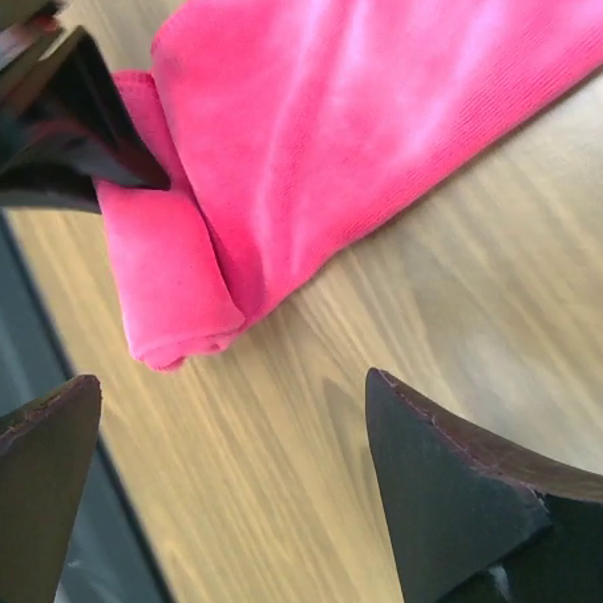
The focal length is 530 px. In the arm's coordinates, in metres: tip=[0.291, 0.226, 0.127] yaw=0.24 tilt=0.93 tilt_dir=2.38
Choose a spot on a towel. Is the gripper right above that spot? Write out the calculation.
Towel: at (353, 153)
Where the gripper would land: (372, 334)
Error right in the picture ≈ -0.007 m
Error up in the picture ≈ 0.076 m
Picture right, in the arm's axes = (cos(yaw), sin(yaw)) = (cos(0.24), sin(0.24)) = (0.971, 0.238)
Picture up, in the arm's axes = (-sin(yaw), cos(yaw)) = (-0.238, 0.971)
Move = error right × picture right + error up × picture up = -0.007 × (0.971, 0.238) + 0.076 × (-0.238, 0.971) = (-0.025, 0.072) m
Target = tip + move = (0.291, 0.226) + (-0.025, 0.072) = (0.266, 0.298) m
Length of the move = √((-0.025)² + 0.072²) = 0.076 m
Lined up (within 0.02 m)? 0.076 ≥ 0.02, so no
